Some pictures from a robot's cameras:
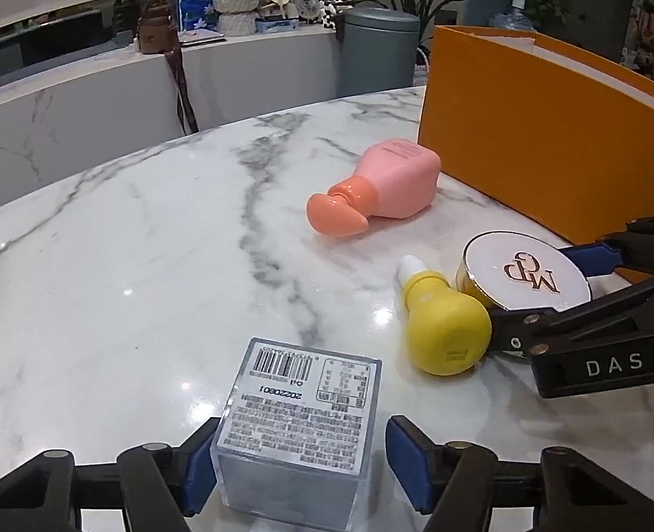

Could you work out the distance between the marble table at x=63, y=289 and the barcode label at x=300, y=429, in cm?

18.4

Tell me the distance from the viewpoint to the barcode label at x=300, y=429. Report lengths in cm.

12.0

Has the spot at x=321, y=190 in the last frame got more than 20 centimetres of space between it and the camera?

yes

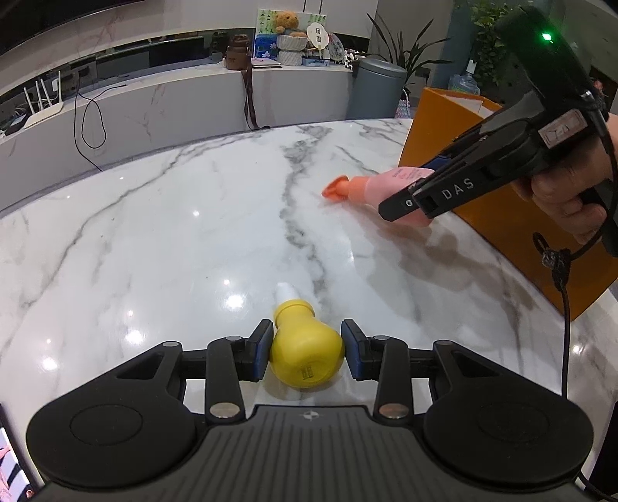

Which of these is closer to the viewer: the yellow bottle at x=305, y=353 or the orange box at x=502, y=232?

yellow bottle

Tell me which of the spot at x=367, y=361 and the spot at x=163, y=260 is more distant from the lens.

spot at x=163, y=260

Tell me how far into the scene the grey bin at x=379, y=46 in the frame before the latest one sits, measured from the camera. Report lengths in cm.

128.2

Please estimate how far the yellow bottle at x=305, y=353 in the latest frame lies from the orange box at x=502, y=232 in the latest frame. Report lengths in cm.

26.1

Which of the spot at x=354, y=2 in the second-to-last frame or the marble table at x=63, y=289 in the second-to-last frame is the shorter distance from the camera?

marble table at x=63, y=289 in the second-to-last frame

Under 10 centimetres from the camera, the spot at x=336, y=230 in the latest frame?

no

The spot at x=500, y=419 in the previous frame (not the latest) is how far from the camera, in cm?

17.9

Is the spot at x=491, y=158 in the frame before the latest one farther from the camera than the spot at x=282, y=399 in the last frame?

yes

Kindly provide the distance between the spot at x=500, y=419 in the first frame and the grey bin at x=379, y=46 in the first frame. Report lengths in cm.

133.5

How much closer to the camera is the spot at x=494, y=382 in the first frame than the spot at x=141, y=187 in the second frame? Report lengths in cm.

7.1

